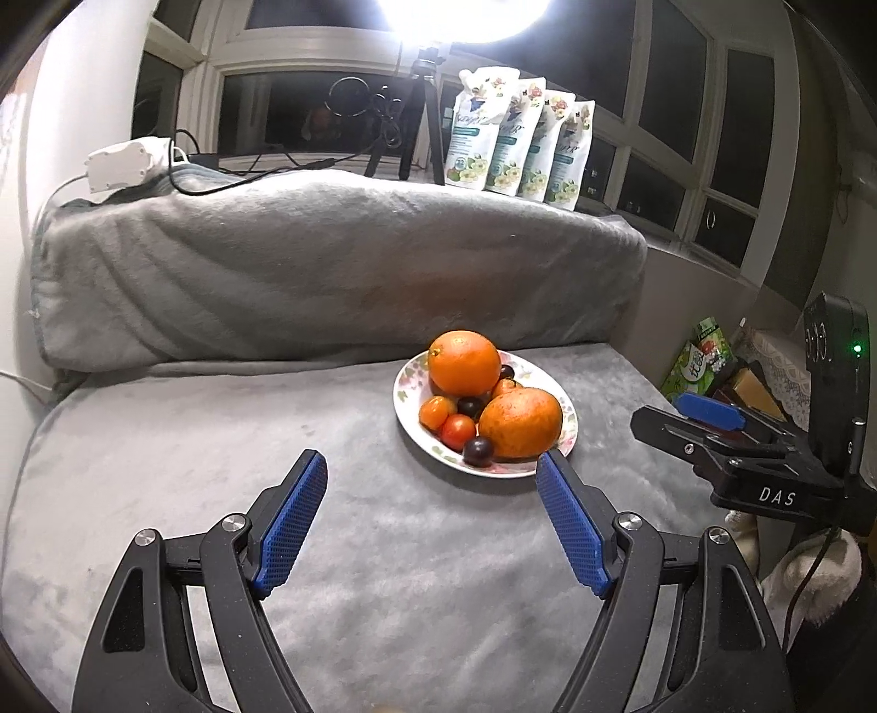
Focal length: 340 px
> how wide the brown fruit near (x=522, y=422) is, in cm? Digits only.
6.8
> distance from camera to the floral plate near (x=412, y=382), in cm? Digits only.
32.9
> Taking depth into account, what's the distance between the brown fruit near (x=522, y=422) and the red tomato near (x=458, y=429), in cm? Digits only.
5.8
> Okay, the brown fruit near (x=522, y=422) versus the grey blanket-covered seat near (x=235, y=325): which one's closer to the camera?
brown fruit
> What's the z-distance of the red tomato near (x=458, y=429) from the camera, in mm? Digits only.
280
